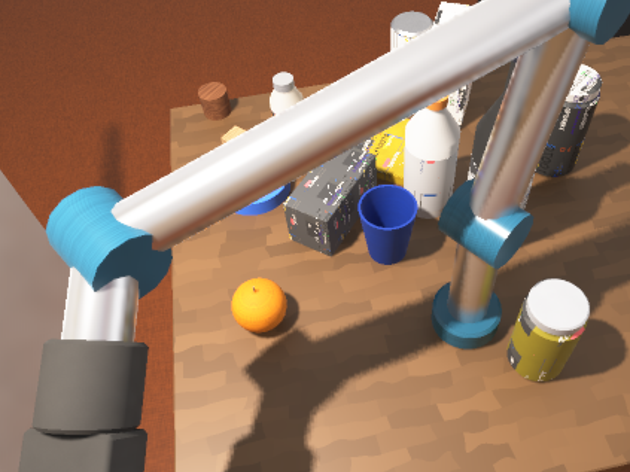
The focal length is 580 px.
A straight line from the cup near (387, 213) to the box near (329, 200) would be 0.082 meters long.
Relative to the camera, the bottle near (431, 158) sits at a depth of 0.714 meters.
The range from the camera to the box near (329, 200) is 0.744 meters.
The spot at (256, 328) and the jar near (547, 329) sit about 0.324 meters from each other.
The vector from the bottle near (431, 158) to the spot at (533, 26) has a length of 0.327 meters.
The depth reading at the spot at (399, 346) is 0.692 meters.
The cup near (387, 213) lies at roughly 0.764 meters from the camera.
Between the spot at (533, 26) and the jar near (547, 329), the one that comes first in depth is the spot at (533, 26).
